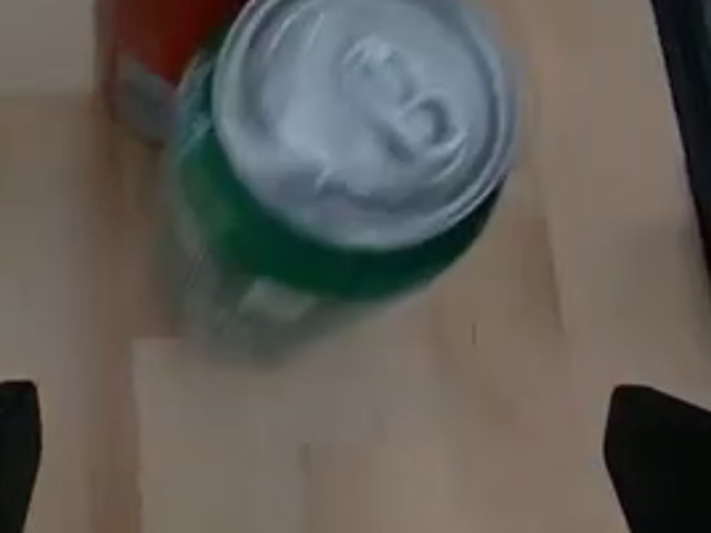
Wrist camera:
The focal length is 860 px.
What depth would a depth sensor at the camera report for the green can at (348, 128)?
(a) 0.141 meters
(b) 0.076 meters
a
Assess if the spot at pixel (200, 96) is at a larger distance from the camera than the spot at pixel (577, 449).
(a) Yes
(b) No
b
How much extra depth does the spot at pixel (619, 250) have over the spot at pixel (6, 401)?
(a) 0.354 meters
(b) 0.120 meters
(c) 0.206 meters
c
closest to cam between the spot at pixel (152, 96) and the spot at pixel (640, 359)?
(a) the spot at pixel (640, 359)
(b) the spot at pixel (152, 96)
b
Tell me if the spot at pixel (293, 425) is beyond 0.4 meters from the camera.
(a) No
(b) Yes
a
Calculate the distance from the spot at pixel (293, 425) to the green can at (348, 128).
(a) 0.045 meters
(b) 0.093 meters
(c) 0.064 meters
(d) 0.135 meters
d
